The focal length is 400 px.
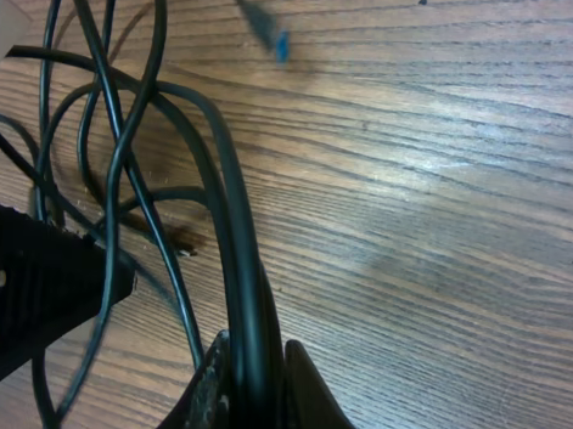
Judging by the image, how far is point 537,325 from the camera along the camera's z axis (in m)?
0.163

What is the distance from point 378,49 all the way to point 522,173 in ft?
0.270

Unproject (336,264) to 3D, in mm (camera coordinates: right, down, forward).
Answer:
(24, 24, 193)

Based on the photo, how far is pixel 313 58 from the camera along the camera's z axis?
0.194 m

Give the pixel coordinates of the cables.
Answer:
[234, 240]

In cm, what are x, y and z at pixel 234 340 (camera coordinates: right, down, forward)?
(-1.0, 2.5, 7.7)

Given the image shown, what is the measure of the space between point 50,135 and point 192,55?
0.116 metres

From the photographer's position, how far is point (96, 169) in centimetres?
24.8

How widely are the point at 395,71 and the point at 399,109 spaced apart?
0.059ft

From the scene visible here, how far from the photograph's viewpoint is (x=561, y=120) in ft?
0.518

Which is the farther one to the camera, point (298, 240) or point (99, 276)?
point (298, 240)

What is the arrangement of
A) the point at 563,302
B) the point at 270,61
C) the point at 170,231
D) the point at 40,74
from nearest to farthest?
the point at 563,302 → the point at 270,61 → the point at 170,231 → the point at 40,74

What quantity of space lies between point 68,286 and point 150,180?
9.5 centimetres

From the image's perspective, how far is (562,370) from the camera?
6.32 inches

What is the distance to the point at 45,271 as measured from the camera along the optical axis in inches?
5.51

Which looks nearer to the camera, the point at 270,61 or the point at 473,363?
the point at 473,363

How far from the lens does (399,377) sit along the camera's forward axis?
18.4 cm

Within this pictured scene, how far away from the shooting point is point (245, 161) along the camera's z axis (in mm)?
209
